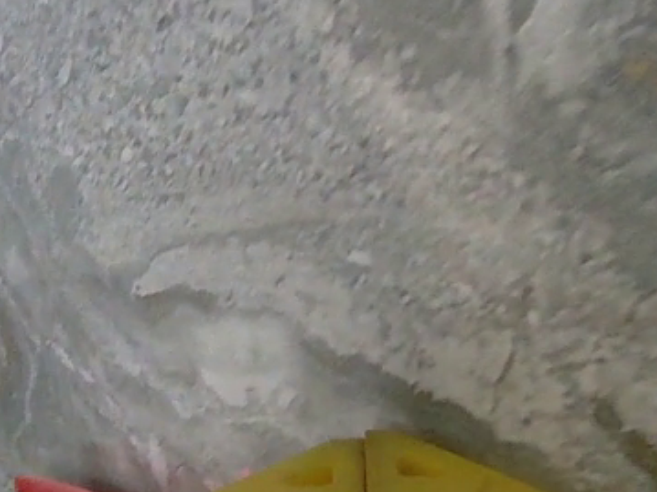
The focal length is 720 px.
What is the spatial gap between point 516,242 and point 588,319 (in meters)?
0.011

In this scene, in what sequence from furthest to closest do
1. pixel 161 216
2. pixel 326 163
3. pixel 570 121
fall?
pixel 161 216 > pixel 326 163 > pixel 570 121

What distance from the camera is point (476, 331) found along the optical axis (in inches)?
3.23

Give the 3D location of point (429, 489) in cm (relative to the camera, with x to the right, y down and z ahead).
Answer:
(1.1, 2.5, 7.6)

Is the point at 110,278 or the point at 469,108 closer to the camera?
the point at 469,108

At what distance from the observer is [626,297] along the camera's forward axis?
0.228ft

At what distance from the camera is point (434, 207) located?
81 millimetres

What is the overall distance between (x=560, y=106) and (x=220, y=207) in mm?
54

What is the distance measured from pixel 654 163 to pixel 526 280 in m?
0.019

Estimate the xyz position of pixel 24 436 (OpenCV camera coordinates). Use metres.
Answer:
(-0.071, 0.044, 0.172)

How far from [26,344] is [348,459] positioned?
0.331 ft

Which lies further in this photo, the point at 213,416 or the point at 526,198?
the point at 213,416

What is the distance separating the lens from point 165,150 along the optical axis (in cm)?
11.1

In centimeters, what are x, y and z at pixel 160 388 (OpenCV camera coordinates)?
(-2.9, 2.5, 12.9)

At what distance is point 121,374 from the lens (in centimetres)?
13.6

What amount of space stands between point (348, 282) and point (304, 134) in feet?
0.065

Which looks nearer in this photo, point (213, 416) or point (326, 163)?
point (326, 163)

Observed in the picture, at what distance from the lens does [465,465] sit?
0.082m

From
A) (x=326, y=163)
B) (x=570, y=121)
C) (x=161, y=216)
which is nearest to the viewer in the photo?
(x=570, y=121)

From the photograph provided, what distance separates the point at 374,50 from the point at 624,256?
0.118 ft

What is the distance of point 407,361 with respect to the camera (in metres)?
0.090

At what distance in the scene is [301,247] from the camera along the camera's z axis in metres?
0.097

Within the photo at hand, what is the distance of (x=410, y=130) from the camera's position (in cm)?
8.1
